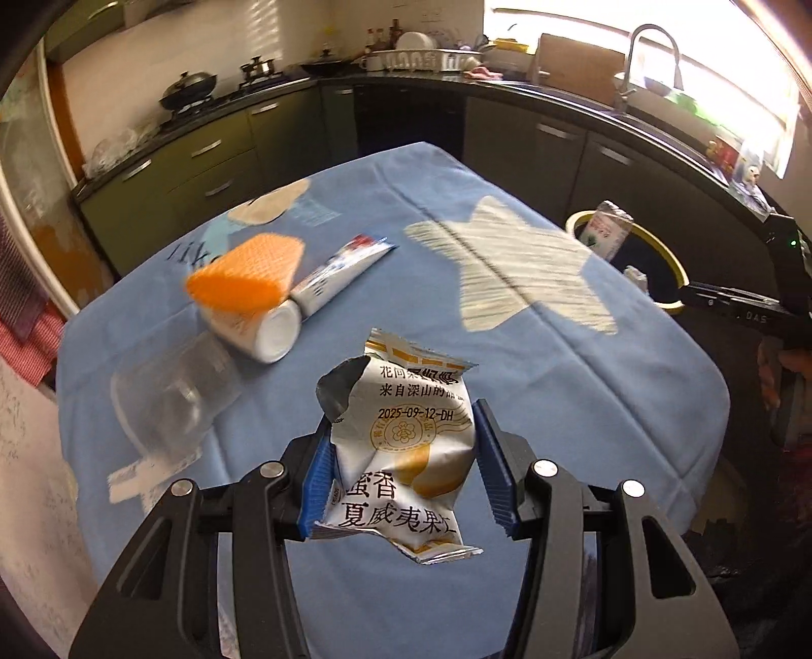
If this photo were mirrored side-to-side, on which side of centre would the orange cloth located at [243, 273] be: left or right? right
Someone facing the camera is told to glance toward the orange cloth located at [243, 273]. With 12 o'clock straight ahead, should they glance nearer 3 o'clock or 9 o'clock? 3 o'clock
